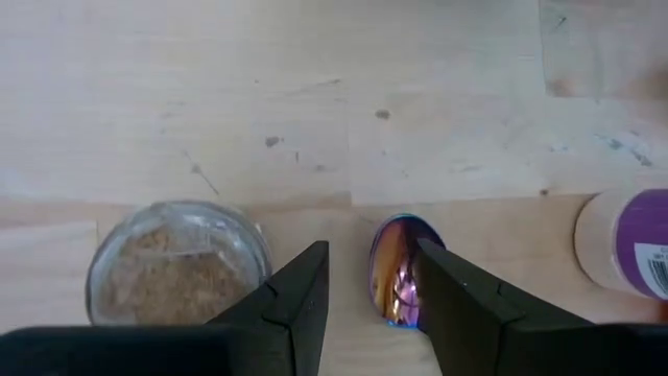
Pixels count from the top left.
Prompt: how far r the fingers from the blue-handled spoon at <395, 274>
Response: 1.5 cm

